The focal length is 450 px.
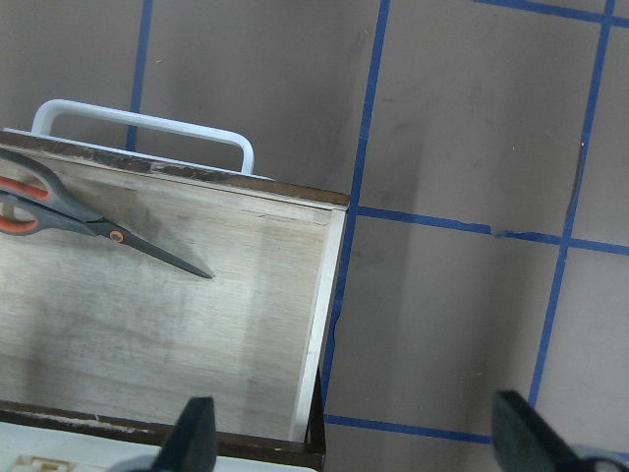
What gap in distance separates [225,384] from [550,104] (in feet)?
1.42

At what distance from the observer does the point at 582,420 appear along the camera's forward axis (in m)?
0.52

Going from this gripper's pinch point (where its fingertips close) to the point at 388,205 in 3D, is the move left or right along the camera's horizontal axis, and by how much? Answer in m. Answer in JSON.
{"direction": "right", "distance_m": 0.063}

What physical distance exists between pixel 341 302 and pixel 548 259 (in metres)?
0.23

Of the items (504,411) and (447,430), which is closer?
(504,411)

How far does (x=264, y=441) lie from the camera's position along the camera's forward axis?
0.31 meters

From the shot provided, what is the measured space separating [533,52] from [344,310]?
342mm

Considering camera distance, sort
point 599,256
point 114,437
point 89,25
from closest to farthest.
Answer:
1. point 114,437
2. point 89,25
3. point 599,256

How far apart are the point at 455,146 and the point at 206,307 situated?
0.31 metres

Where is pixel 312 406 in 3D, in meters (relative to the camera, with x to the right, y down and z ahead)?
(-0.006, 0.132, 0.345)

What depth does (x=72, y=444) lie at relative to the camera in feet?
0.93

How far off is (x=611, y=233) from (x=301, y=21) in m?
0.41

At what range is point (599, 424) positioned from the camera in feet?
1.70

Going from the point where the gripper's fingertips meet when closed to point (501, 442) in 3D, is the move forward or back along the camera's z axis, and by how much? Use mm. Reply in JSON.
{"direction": "back", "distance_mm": 22}

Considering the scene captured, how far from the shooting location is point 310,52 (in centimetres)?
47.6

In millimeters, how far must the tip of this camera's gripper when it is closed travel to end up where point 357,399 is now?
374

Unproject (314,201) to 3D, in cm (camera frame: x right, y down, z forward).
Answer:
(-0.4, -2.3, 32.1)

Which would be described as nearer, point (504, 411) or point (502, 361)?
point (504, 411)

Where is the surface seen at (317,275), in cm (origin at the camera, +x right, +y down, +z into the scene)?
(-0.2, 3.6, 37.9)

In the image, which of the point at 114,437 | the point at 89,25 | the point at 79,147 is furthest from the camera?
the point at 89,25

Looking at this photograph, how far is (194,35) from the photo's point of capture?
18.58 inches

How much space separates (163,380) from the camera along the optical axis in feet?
1.24

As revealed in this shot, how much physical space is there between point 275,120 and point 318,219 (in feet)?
0.56

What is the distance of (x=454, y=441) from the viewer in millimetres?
518

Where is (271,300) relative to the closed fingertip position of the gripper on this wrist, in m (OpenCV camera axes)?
(-0.052, -0.003, 0.223)

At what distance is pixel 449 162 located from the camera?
19.25 inches

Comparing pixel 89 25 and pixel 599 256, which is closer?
pixel 89 25
